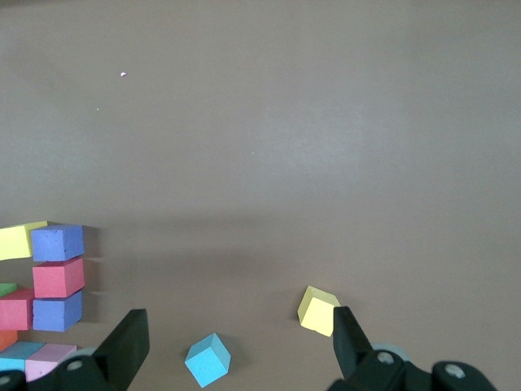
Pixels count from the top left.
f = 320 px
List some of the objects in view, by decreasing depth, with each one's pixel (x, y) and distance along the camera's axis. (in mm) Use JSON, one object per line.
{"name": "blue cube", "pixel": [207, 360], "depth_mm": 588}
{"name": "blue cube", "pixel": [53, 314], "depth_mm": 587}
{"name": "pink cube", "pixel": [16, 307], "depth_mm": 585}
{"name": "pink cube", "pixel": [57, 279], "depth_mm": 580}
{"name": "blue cube", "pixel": [55, 243], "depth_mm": 573}
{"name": "yellow cube", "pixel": [315, 312], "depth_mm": 572}
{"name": "yellow cube", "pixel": [15, 243], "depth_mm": 564}

